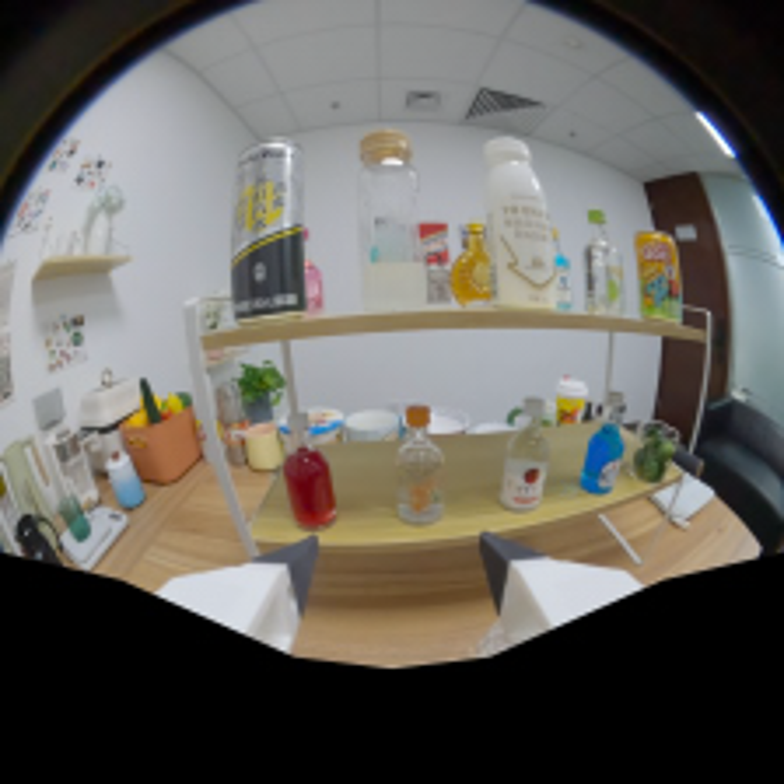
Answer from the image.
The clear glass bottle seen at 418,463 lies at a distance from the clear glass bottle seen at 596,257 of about 224 millimetres.
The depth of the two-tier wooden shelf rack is 326 millimetres.
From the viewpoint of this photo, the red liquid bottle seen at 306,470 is 223 millimetres away.
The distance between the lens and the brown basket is 537 millimetres.
